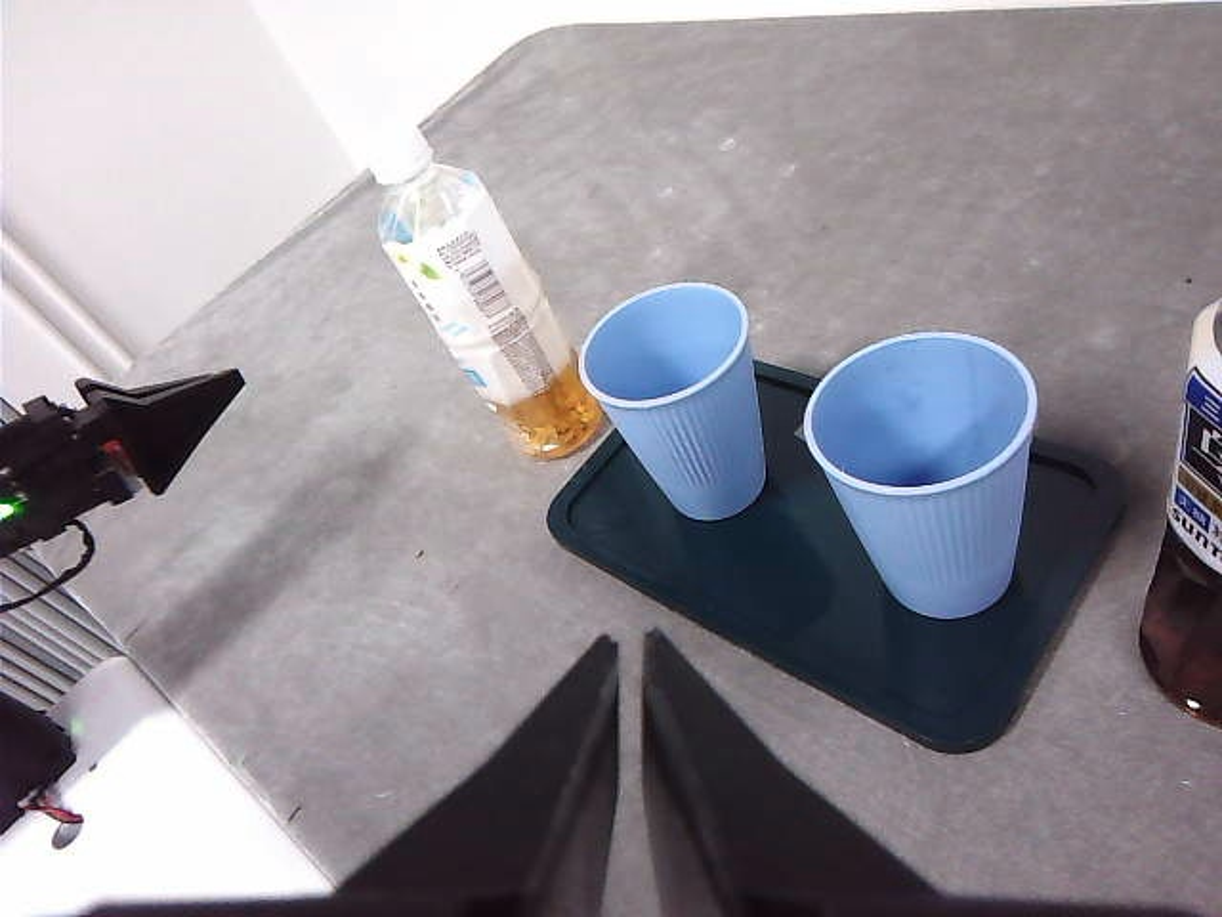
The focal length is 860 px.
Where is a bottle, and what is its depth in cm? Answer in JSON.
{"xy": [443, 234], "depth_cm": 42.5}
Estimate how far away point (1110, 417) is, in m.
0.427
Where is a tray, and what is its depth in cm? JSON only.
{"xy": [778, 577], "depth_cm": 42.9}
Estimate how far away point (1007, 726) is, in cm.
35.2
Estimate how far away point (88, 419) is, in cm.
45.2
